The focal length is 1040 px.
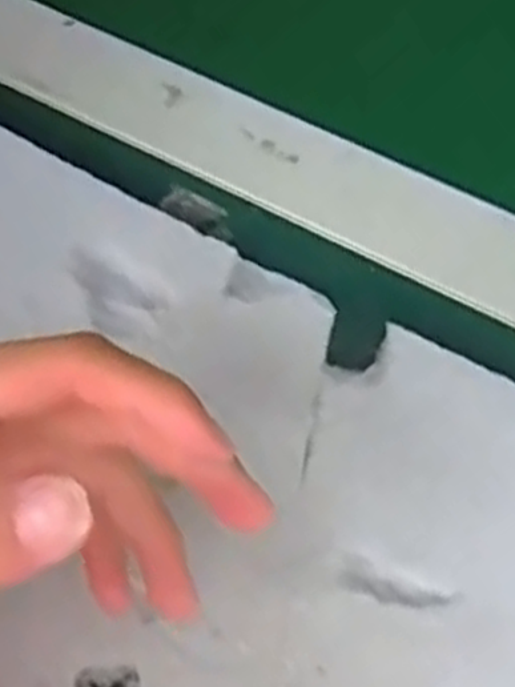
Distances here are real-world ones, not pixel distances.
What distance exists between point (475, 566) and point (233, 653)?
0.072m

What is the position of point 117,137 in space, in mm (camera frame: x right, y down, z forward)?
(-52, -77, 381)

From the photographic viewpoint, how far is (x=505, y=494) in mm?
308

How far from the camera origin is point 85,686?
0.974 feet

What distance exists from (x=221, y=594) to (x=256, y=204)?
0.459 feet

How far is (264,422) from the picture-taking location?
31.8 cm

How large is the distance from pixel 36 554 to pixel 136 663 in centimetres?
10.1

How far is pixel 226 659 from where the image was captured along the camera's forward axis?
0.960 ft

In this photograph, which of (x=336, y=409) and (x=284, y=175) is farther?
(x=284, y=175)

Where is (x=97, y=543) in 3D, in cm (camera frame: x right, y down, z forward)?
(-4.1, 5.1, 27.6)

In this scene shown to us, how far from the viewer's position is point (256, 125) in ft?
1.254

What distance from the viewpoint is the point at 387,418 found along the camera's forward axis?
320 mm

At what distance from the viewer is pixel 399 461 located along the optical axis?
0.314 metres

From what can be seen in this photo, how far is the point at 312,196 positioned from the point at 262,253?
0.113 ft

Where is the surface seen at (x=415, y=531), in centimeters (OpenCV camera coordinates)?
(4.6, 5.3, 30.5)

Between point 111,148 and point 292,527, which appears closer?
point 292,527

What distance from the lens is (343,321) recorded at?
33.9 centimetres

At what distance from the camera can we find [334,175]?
14.70 inches

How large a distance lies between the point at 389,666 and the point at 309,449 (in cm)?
6.4

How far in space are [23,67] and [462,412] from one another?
0.218 meters
